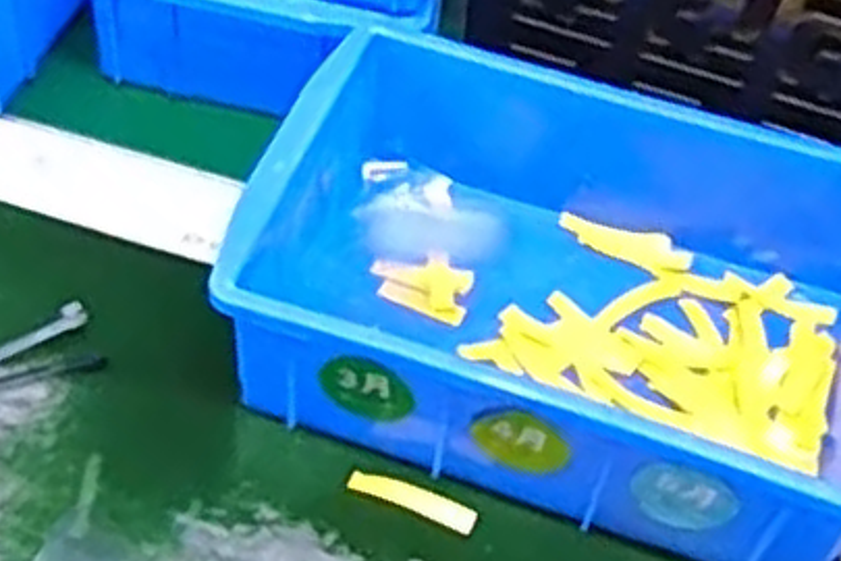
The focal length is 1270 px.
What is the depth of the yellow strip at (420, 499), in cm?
38.4
